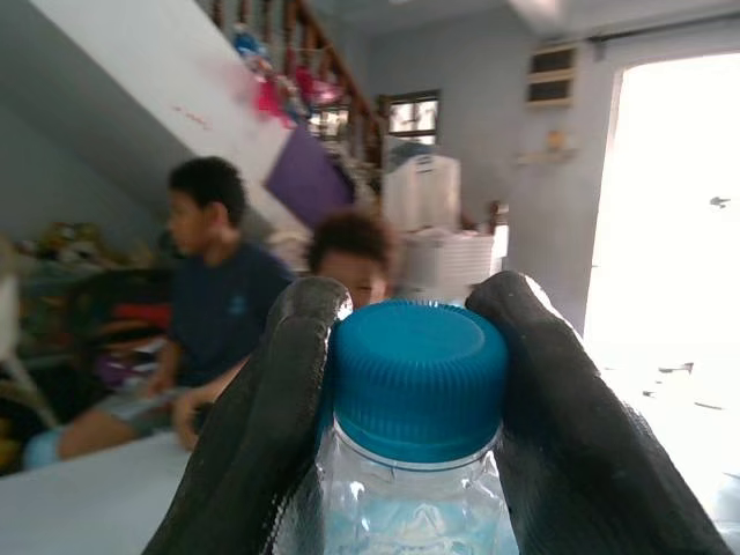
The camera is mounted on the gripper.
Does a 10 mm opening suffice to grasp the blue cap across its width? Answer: No
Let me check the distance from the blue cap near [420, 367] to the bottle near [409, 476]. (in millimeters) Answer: 20
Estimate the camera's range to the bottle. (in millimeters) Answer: 74
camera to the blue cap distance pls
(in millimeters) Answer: 67
